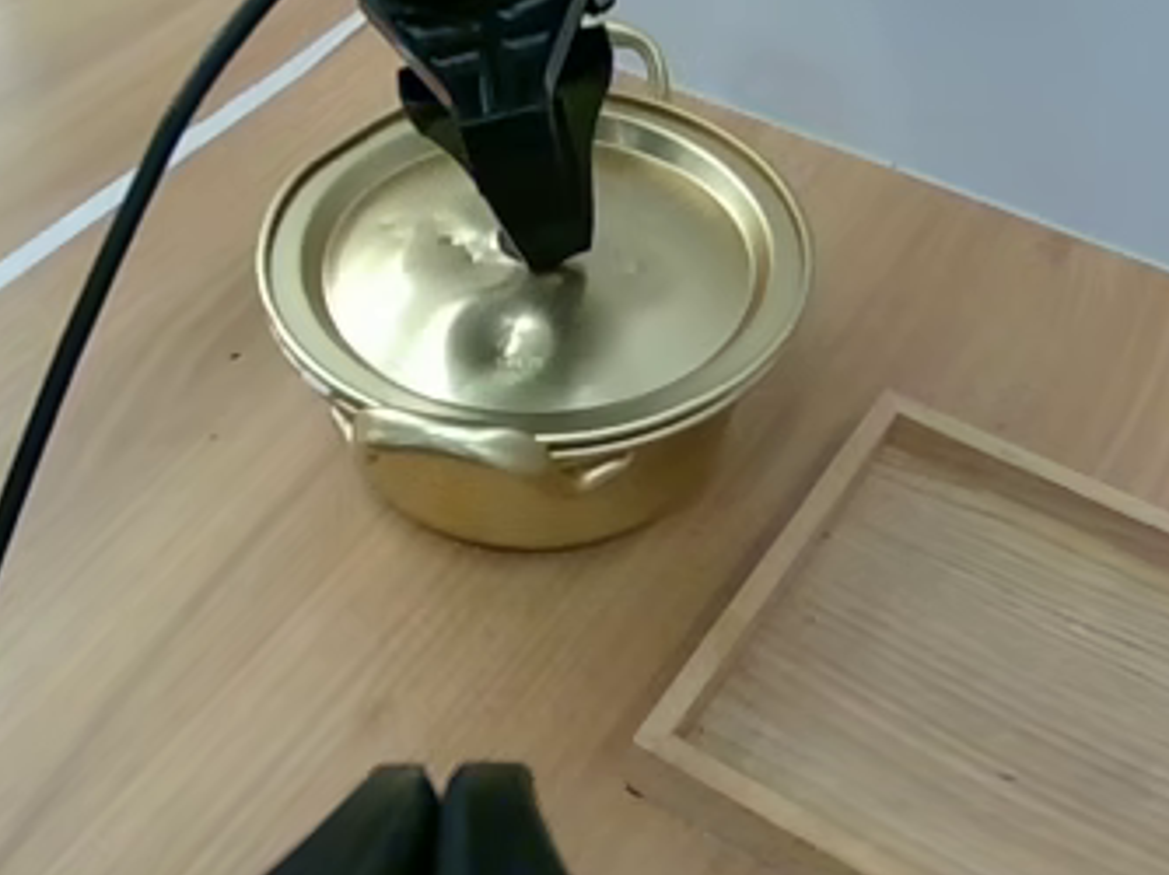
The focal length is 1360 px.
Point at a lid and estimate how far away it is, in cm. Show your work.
Pixel: (400, 302)
Endpoints: (266, 302), (806, 251)
Size in the image = √((806 - 266)² + (302 - 251)²) = 542 px
Actual size ≈ 16.5 cm
Depth = focal length · actual size / size in the image = 1360 · 16.5 / 542 = 41.4 cm
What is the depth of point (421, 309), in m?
0.402
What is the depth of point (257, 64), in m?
0.618
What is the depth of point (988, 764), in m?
0.374
